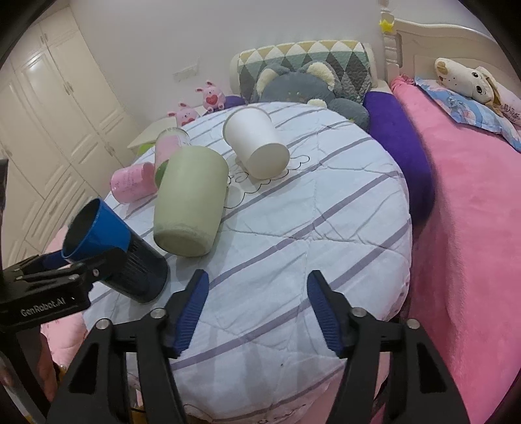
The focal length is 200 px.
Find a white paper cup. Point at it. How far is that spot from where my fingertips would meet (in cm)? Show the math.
Where the fingertips would meet: pixel (258, 278), depth ≈ 12.9 cm
White paper cup: pixel (250, 133), depth ≈ 21.8 cm
Forward = object depth - fingertip depth = 21.8 - 12.9 = 8.9 cm
Right of the fingertips ≈ -0.9 cm
Down from the fingertips ≈ -14.1 cm
Distance = √(forward² + right² + down²) = √(8.9² + (-0.9)² + (-14.1)²) = 16.7 cm
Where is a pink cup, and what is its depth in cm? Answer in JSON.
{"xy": [133, 183], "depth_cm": 27.2}
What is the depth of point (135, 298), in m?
0.176
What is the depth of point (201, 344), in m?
0.147
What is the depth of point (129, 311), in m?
0.186
